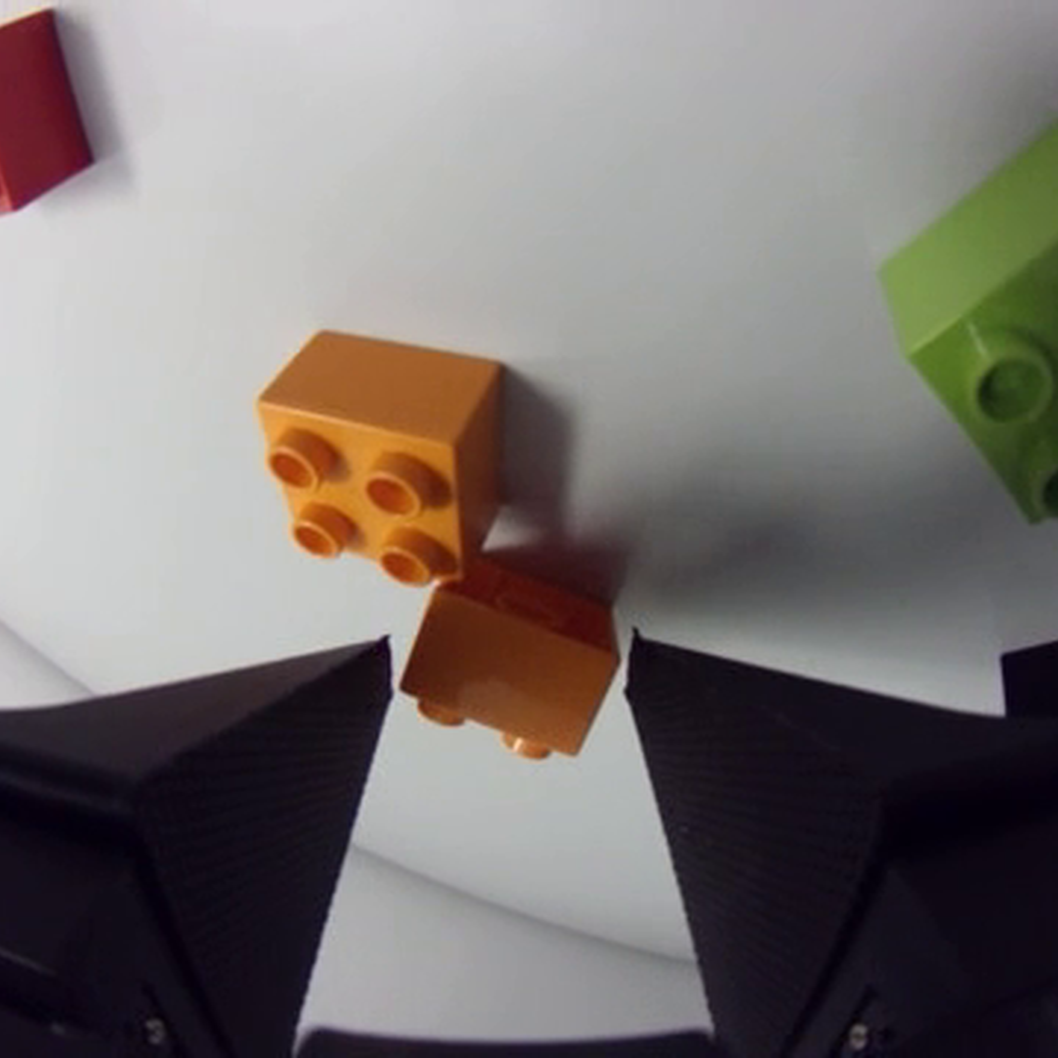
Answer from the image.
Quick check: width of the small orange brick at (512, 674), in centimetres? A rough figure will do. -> The estimated width of the small orange brick at (512, 674) is 4 cm.
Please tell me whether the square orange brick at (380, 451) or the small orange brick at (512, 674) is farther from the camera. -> When the square orange brick at (380, 451) and the small orange brick at (512, 674) are compared by camera distance, the farther is the small orange brick.
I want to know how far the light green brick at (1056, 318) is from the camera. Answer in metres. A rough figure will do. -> From where the picture was taken, the light green brick at (1056, 318) is about 0.04 m away.
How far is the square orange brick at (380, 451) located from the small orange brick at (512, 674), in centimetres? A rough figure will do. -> Going straight from the square orange brick at (380, 451) to the small orange brick at (512, 674) covers 6 cm.
